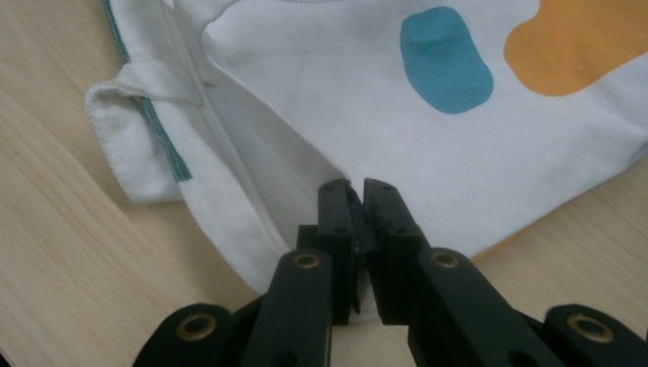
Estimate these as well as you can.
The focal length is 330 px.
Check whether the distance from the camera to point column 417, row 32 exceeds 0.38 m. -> No.
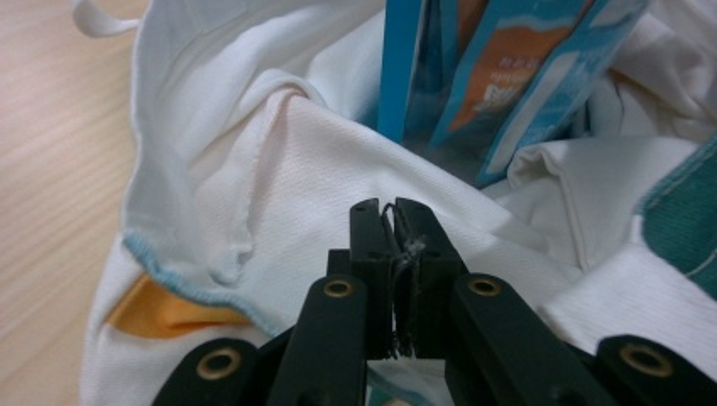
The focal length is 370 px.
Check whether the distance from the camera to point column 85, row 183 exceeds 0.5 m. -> No.
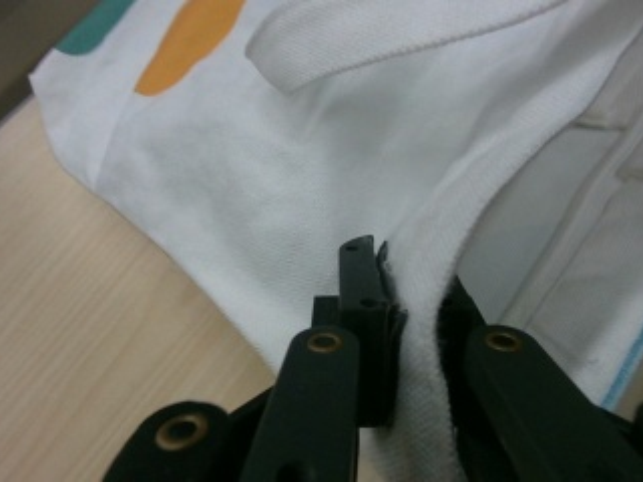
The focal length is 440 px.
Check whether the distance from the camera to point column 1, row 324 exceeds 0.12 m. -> Yes.
